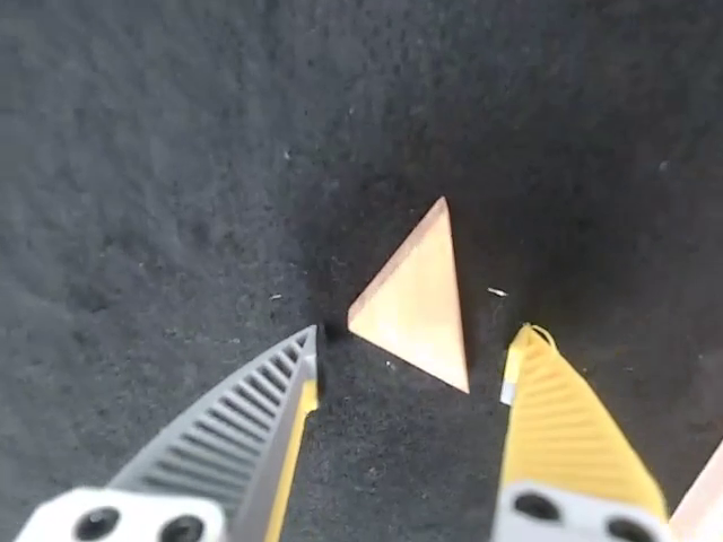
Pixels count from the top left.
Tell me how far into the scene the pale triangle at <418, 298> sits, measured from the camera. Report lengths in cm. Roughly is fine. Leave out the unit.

11

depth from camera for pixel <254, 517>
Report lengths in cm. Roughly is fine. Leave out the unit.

8

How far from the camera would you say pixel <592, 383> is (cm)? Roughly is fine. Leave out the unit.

13

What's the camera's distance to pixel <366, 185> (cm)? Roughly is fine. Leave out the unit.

10

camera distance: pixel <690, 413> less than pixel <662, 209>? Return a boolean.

false

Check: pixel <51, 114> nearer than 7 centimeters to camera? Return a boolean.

false

